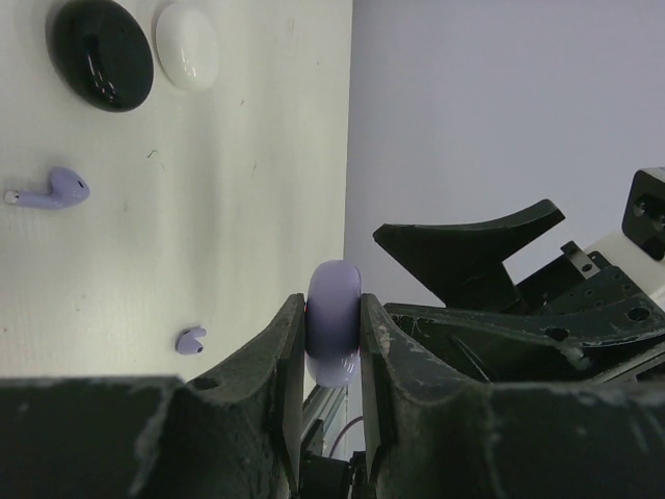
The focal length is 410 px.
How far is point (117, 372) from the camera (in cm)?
22.2
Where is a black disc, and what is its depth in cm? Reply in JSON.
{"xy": [100, 49], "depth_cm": 17.4}
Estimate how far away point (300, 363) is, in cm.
8.6
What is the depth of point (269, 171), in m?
0.40
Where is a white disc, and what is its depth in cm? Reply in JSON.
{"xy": [185, 38], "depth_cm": 23.2}
